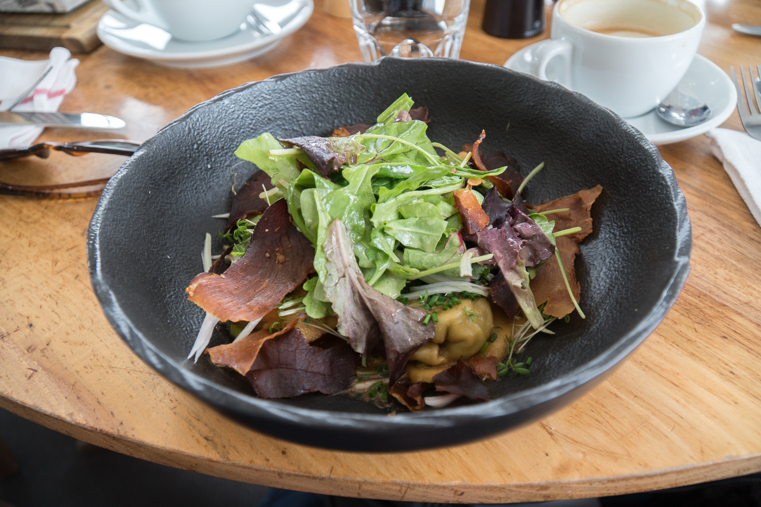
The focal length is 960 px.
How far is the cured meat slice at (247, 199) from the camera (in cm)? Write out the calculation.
Edges: (270, 179), (226, 227)
Actual span parallel to the image plane ≈ 4.4 cm
Span in the image = √((270 − 226)² + (227 − 179)²) = 65 px
Distance = focal length × actual span ÷ span in the image = 960 × 4.4 ÷ 65 = 65.0 cm
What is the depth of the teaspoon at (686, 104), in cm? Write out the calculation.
Edges: (664, 99), (704, 121)
Actual span parallel to the image plane ≈ 3.4 cm
Span in the image = √((704 − 664)² + (121 − 99)²) = 46 px
Distance = focal length × actual span ÷ span in the image = 960 × 3.4 ÷ 46 = 71.0 cm
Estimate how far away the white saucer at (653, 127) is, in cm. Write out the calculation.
Edges: (504, 66), (735, 90)
Actual span parallel to the image plane ≈ 17.6 cm
Span in the image = √((735 − 504)² + (90 − 66)²) = 232 px
Distance = focal length × actual span ÷ span in the image = 960 × 17.6 ÷ 232 = 72.8 cm
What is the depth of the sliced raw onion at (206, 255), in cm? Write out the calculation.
Edges: (206, 233), (207, 271)
Actual span parallel to the image plane ≈ 2.6 cm
Span in the image = √((207 − 206)² + (271 − 233)²) = 38 px
Distance = focal length × actual span ÷ span in the image = 960 × 2.6 ÷ 38 = 65.7 cm
